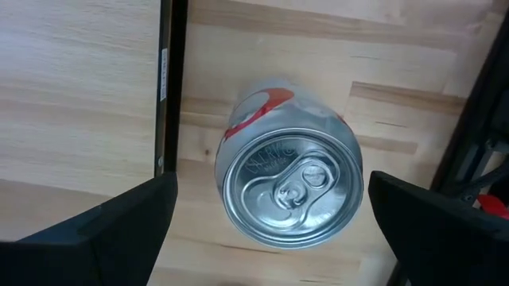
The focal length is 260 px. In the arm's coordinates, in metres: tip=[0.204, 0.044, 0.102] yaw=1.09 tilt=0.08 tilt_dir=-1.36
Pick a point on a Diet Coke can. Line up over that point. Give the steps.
Diet Coke can: at (290, 191)
Where the gripper would land: (278, 181)
Error right in the image ≈ 0.005 m
Error up in the image ≈ -0.004 m
Image right, in the arm's axes = (cos(yaw), sin(yaw)) = (cos(1.09), sin(1.09)) = (0.462, 0.887)
Image up, in the arm's axes = (-sin(yaw), cos(yaw)) = (-0.887, 0.462)
Move = error right × image right + error up × image up = 0.005 × (0.462, 0.887) + (-0.004) × (-0.887, 0.462) = (0.006, 0.003) m
Target = tip + move = (0.204, 0.044) + (0.006, 0.003) = (0.210, 0.047) m
Length of the move = √(0.006² + 0.003²) = 0.007 m
Already lined up (within 0.02 m)? 0.007 < 0.02, so yes
